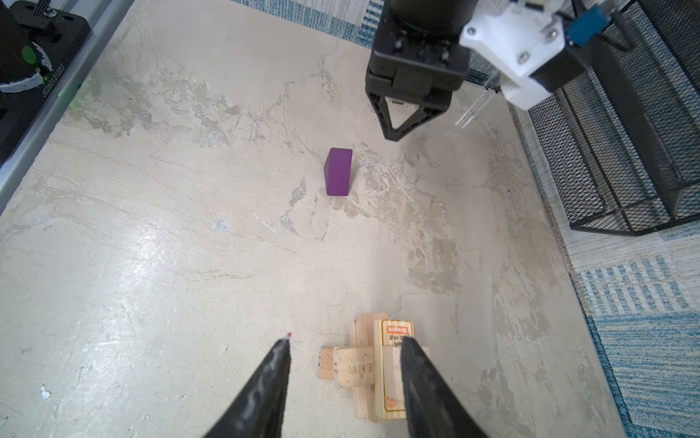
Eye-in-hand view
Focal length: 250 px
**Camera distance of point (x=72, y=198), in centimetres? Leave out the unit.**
24

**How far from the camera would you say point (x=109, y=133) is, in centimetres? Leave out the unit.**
27

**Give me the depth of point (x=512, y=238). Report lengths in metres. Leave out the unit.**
0.40

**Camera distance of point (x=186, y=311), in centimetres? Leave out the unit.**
23

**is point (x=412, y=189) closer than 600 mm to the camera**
Yep

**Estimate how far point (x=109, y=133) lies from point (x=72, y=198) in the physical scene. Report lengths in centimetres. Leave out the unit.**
8

